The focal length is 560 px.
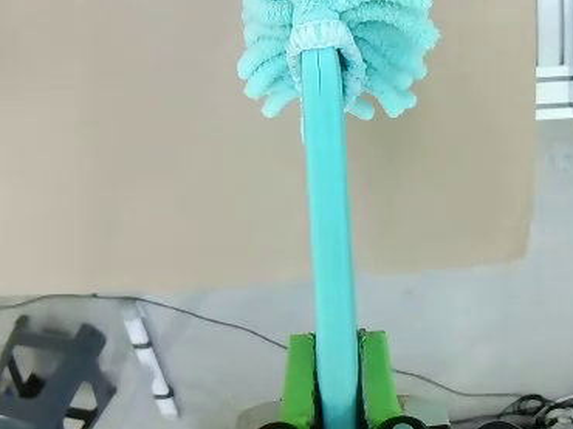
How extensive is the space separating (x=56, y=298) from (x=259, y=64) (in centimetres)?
176.2

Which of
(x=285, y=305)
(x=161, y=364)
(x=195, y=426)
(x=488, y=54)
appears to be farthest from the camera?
(x=195, y=426)

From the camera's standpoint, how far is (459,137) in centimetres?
43.0

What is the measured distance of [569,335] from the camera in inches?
61.99

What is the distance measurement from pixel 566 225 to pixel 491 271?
9.65 inches

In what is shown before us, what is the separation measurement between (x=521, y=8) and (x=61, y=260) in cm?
46.5

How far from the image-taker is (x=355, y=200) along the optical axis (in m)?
0.464

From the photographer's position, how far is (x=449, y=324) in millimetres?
1584

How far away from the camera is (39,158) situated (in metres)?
0.469

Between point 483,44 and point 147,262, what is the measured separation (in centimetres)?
34.6

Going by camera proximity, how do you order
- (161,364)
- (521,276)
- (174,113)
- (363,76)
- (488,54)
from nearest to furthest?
(363,76)
(488,54)
(174,113)
(521,276)
(161,364)

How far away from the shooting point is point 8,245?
51.6 centimetres

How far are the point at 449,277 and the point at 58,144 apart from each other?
125.5 centimetres

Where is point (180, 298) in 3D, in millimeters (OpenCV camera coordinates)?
(-317, 249, 1648)

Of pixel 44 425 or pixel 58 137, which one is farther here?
pixel 44 425

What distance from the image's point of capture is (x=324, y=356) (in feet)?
0.408

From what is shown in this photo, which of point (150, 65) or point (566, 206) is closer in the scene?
point (150, 65)

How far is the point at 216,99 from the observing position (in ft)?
1.419

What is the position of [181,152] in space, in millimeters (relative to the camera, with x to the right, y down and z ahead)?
(-86, -51, 455)

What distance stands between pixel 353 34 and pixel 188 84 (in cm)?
31.5

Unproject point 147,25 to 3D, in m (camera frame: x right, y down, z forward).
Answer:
(-0.107, -0.145, 0.408)

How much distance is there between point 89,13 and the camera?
15.98 inches

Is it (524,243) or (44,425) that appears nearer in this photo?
(524,243)
